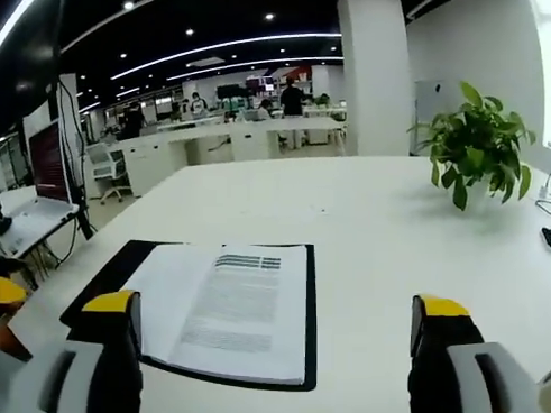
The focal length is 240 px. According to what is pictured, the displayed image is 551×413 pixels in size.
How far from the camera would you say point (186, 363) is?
0.829 feet

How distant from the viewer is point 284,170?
1026 mm

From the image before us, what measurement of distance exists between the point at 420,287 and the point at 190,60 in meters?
6.533

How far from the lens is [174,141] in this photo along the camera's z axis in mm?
2611

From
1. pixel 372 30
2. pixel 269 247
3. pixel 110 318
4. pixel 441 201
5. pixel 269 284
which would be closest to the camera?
pixel 110 318

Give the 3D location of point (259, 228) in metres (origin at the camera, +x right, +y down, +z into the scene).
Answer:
(-0.039, 0.055, 0.590)

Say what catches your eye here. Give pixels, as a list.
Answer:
- plant [478, 157]

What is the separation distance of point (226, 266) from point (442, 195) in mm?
713

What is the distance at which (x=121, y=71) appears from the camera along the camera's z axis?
13.698ft

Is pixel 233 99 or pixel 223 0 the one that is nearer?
pixel 223 0

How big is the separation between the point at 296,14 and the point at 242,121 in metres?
2.595

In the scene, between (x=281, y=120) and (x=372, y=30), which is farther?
(x=281, y=120)

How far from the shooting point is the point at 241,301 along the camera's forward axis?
36.3 centimetres

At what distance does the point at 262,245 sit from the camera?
0.525 meters

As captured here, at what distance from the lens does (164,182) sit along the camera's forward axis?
1.020 metres

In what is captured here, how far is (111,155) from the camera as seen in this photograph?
8.821ft

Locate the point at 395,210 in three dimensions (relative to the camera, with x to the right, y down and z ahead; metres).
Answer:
(0.339, 0.014, 0.610)

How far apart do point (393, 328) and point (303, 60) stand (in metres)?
6.454
